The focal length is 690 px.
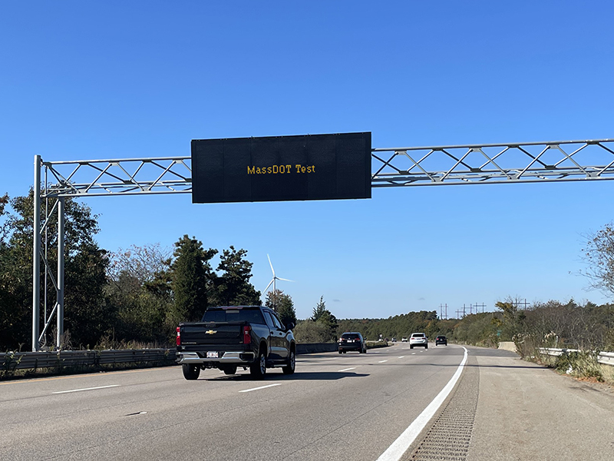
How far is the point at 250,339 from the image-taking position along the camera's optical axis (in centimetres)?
1766

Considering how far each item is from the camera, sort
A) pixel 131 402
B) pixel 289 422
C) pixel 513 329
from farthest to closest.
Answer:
pixel 513 329, pixel 131 402, pixel 289 422

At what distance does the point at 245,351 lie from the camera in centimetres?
1753

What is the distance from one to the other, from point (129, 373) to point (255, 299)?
1929 inches

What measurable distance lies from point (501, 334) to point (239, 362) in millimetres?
62020

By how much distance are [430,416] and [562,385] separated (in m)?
8.11

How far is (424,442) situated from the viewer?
7.94 meters

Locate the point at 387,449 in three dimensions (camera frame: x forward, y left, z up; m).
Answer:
(7.39, -0.86, -2.35)

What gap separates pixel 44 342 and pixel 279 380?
14.3 m

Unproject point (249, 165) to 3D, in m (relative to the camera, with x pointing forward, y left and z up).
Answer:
(26.79, 2.20, 2.50)

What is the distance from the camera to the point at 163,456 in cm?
685

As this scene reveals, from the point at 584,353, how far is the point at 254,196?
513 inches

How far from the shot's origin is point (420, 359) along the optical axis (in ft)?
109

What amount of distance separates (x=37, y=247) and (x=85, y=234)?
19.8 m

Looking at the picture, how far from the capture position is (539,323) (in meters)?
39.6

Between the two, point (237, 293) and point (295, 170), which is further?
point (237, 293)

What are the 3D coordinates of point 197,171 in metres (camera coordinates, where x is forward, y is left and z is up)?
(27.12, 4.26, 2.29)

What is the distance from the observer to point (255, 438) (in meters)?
8.04

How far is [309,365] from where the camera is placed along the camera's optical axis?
2756cm

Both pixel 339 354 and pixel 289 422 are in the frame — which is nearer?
pixel 289 422

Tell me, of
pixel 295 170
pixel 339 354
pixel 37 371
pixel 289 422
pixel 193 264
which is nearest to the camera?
pixel 289 422

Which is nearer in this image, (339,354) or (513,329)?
(339,354)

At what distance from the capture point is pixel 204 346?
1767cm
